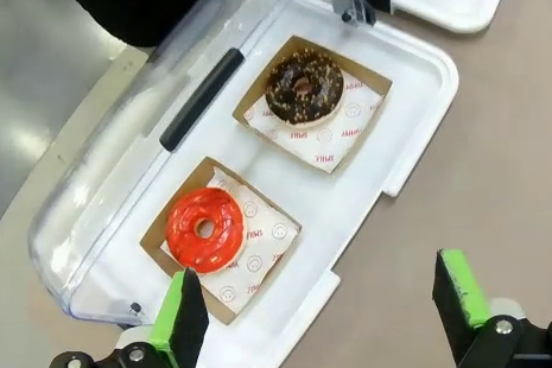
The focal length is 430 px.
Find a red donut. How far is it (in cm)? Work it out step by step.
Pixel: (208, 204)
Edges: (205, 188), (205, 272)
Apparent size = 272 - 188 = 84 px
Actual size ≈ 8.8 cm
Distance from the camera = focal length * actual size / apparent size = 430 * 8.8 / 84 = 45.0 cm
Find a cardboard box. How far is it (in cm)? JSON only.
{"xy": [198, 181], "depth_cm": 46.3}
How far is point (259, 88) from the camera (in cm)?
50.2
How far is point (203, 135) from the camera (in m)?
0.493
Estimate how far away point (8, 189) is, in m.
1.473
